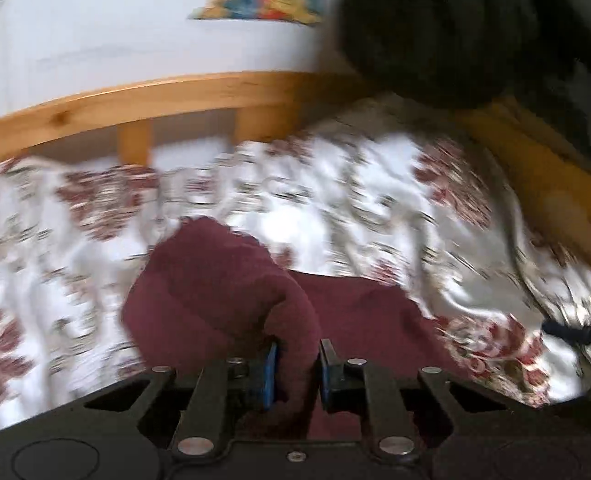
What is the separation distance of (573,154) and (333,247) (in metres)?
0.415

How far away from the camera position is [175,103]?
1.525ft

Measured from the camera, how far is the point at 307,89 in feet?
1.829

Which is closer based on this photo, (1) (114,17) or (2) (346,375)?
(2) (346,375)

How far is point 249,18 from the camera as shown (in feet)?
1.635

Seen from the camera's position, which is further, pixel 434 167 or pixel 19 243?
pixel 434 167

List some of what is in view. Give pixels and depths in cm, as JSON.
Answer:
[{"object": "floral bedsheet", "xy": [338, 196], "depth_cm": 47.7}]

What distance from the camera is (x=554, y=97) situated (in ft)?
1.153

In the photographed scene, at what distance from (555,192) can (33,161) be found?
31.91 inches

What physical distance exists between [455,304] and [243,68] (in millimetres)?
501

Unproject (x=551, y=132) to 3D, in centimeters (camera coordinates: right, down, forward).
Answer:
(40.8, -18.1, 42.0)

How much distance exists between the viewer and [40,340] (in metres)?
0.287

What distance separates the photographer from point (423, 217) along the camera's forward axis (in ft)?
1.440

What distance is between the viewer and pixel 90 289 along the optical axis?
34.9 centimetres

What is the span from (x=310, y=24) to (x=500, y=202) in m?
0.461

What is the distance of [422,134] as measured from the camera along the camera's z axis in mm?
498

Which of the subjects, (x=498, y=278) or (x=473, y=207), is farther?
(x=473, y=207)

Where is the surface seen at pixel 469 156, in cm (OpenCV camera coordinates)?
(28.7, -14.3, 51.0)
